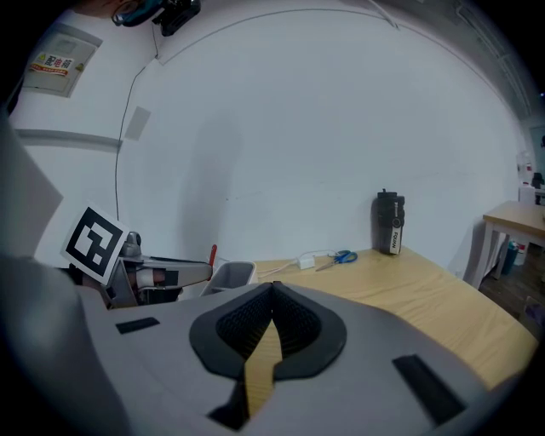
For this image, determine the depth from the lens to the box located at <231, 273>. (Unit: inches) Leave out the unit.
11.1
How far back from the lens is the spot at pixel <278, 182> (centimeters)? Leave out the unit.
40.6
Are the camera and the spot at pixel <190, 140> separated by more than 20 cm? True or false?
true
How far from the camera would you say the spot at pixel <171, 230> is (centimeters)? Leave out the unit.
51.5
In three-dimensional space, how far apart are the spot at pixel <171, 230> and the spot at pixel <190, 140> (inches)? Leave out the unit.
16.3
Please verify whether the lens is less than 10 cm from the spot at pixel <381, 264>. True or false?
false
